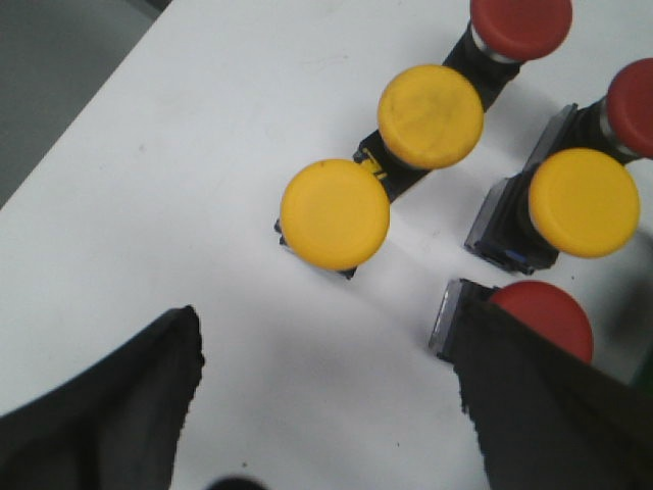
- how far away is the spot at (102, 177) from the camera in this shot
Reply in plain English.
- It's roughly 24.4 centimetres from the lens.
- Estimate depth: the spot at (12, 268). Reply in plain English.
- Around 23.5 centimetres.
- Tell me which of the spot at (429, 76) and the spot at (300, 129) sits nearer to the lens. Reply in plain English.
- The spot at (429, 76), by the look of it.
- Find the distance between the spot at (160, 440) and the camera. Reply in plain English.
- I'd estimate 9.3 centimetres.
- Is the spot at (630, 337) more than 10 centimetres from where the picture was taken? Write 1 for yes and 0 for no.
- 1
